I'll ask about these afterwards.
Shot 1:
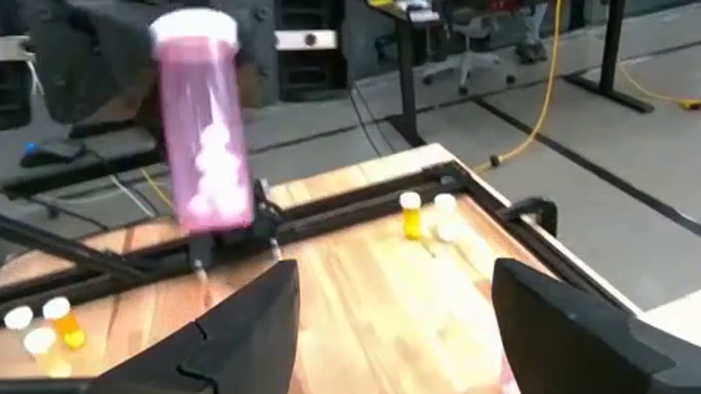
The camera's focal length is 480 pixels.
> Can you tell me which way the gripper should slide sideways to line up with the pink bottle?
left
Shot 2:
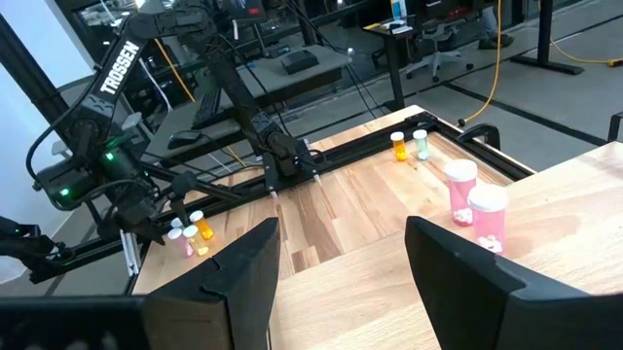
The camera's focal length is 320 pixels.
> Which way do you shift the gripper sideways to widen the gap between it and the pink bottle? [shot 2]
left
